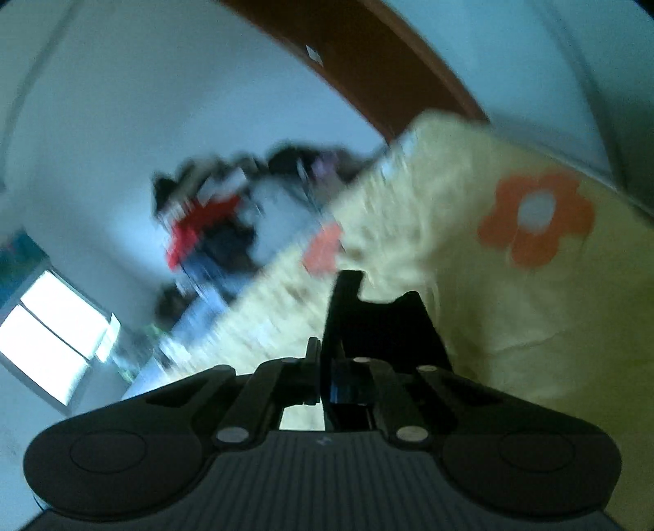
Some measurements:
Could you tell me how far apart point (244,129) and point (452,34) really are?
~1.84 m
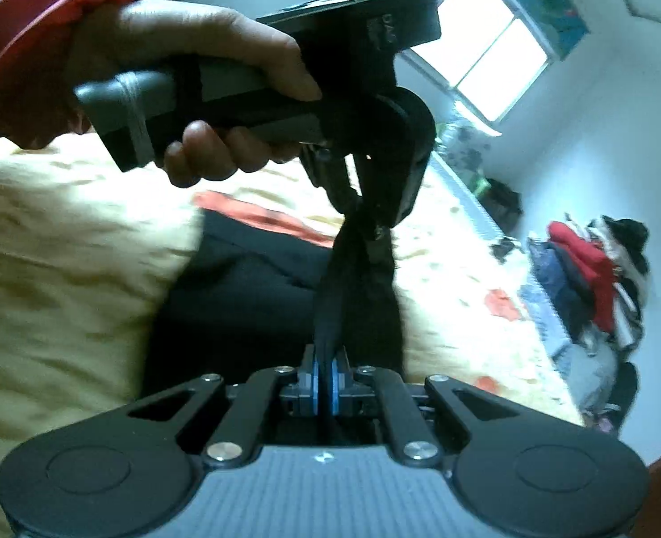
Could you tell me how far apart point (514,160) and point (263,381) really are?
~3.17 m
